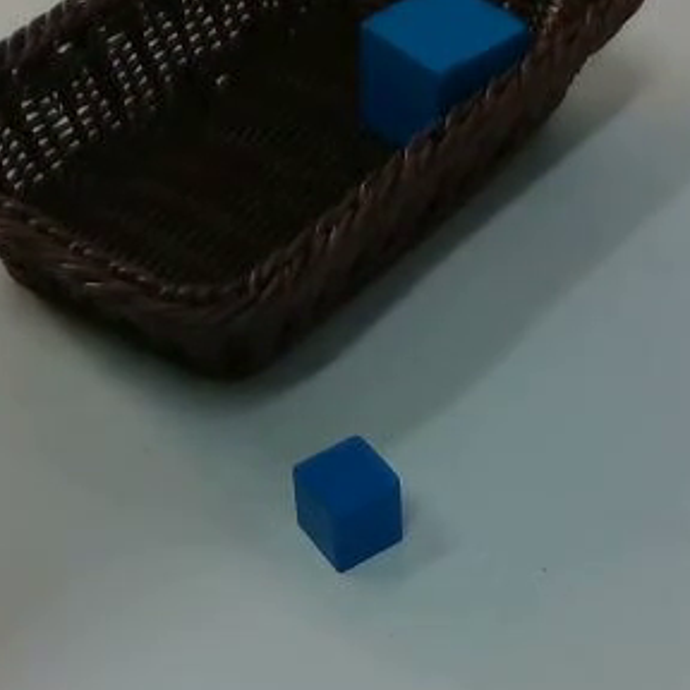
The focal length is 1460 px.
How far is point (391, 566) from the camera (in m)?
0.502
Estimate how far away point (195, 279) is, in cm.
59.4
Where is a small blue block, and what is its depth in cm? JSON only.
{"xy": [348, 504], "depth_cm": 48.4}
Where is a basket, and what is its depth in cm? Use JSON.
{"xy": [209, 310], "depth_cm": 50.2}
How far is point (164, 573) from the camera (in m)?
0.506
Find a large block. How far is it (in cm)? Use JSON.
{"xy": [439, 53], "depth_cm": 59.0}
